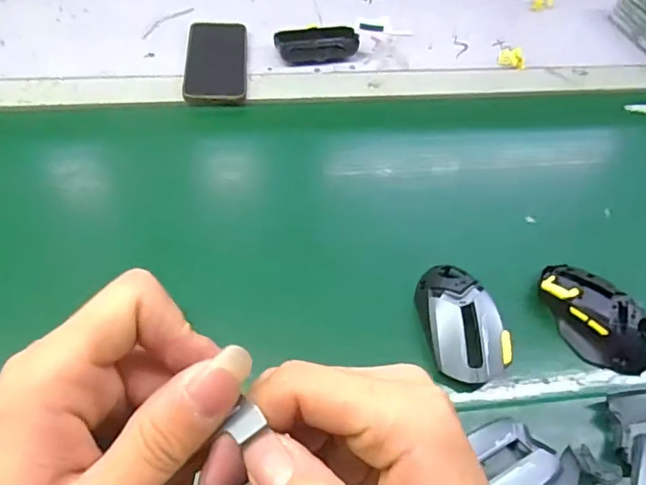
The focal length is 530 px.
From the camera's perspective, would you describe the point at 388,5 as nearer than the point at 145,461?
No

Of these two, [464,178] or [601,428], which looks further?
[464,178]

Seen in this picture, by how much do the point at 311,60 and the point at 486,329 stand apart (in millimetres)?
423

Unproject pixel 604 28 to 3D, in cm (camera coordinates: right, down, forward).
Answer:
(42.0, -32.1, 81.4)

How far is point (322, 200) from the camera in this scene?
672 millimetres

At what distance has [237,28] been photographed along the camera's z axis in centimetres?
70.9

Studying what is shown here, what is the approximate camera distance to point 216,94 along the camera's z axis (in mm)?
641

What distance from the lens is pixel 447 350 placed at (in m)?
0.454

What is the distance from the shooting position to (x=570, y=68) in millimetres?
743

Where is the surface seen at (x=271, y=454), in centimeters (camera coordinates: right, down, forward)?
(-1.6, 6.4, 15.9)

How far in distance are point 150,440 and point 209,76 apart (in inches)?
22.65

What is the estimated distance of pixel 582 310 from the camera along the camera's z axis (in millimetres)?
483

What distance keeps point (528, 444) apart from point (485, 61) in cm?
52.1

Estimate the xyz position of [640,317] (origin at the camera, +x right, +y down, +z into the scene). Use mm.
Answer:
(277, 65, 477)

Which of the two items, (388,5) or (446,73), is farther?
(388,5)

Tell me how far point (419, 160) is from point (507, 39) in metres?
0.306

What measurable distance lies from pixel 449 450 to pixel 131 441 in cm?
9.3

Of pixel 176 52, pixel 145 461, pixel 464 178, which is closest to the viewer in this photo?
pixel 145 461

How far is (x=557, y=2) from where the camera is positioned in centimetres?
84.6

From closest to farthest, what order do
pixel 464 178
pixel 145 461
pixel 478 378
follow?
pixel 145 461
pixel 478 378
pixel 464 178

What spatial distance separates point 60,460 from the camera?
144 mm

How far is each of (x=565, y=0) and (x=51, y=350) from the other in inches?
36.85

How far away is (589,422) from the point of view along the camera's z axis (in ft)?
1.493
